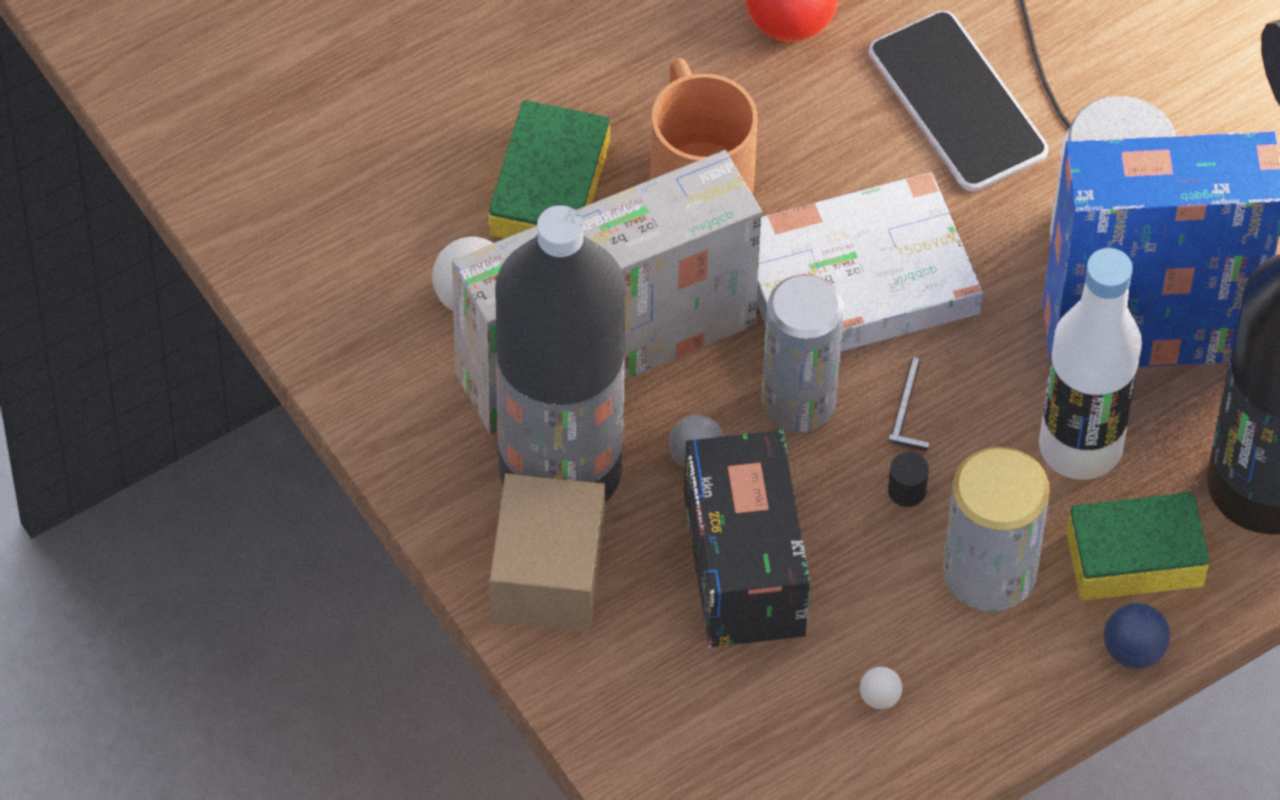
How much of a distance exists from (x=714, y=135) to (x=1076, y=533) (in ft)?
1.407

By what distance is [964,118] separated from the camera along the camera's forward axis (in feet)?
12.822

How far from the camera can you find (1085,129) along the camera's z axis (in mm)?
3755

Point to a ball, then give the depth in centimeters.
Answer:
[1136, 635], 364.2 centimeters

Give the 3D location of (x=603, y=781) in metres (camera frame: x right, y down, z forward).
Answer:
(-0.025, 0.261, 3.626)

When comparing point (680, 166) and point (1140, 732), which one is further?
point (1140, 732)

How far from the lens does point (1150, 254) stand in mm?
3679

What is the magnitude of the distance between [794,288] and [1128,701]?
368 mm

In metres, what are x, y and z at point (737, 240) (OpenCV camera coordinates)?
(0.068, -0.112, 3.711)

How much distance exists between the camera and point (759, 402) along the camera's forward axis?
3787 mm

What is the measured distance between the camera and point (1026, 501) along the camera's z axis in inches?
141.94

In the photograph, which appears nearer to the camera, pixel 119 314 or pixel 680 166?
pixel 680 166

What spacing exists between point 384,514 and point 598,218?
0.261m

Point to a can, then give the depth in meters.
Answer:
(995, 529), 3.598 meters

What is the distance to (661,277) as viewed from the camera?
145.78 inches

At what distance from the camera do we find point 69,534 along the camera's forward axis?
4808mm

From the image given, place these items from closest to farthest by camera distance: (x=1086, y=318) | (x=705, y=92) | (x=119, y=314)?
(x=1086, y=318), (x=705, y=92), (x=119, y=314)

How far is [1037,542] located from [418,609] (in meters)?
1.230

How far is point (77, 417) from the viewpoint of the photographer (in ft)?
15.387
